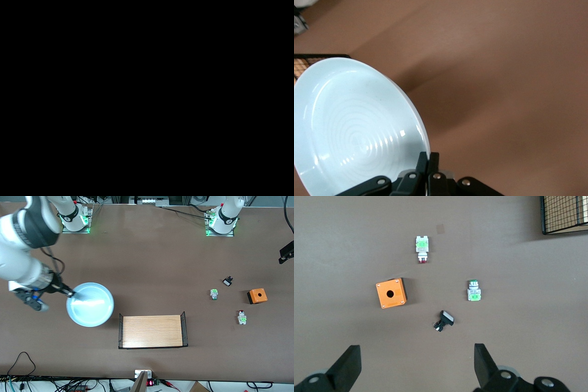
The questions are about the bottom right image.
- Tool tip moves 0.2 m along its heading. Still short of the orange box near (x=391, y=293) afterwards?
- yes
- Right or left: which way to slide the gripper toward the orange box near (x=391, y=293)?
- left
